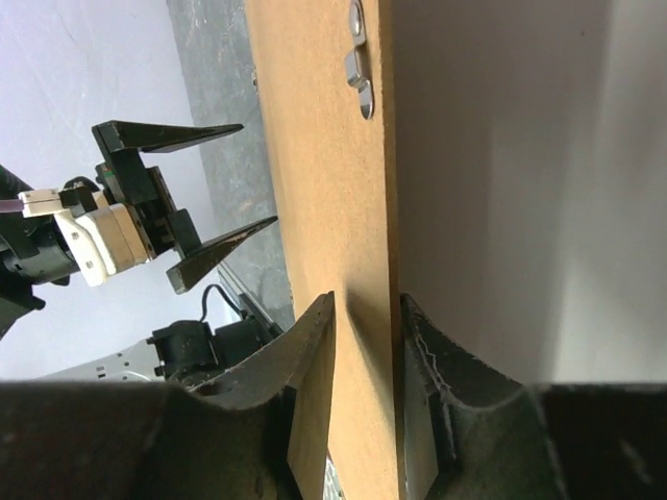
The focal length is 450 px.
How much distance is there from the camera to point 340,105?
121 mm

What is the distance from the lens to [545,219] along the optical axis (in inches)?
6.50

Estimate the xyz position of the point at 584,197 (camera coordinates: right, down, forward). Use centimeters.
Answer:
(8.6, -1.8, 14.8)

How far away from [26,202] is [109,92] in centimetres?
59.8

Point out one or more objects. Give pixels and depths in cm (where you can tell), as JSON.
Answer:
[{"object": "white sheet", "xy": [554, 188], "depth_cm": 15.8}, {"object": "board", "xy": [320, 156]}]

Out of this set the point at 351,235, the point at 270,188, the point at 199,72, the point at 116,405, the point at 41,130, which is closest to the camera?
the point at 116,405

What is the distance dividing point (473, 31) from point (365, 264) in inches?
4.44

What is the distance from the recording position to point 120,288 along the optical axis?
886 mm

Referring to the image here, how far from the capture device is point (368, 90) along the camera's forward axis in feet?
0.33

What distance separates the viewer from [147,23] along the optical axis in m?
0.78

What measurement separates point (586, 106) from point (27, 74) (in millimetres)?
849

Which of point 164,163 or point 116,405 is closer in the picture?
point 116,405

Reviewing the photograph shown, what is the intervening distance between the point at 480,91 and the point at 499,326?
0.345ft

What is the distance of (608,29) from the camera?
5.01 inches

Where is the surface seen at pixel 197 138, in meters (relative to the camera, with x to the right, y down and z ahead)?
(-0.115, -0.096, 0.394)

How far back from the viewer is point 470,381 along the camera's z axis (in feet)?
0.24

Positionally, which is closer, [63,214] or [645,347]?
[645,347]

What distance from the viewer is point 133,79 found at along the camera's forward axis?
79.9cm
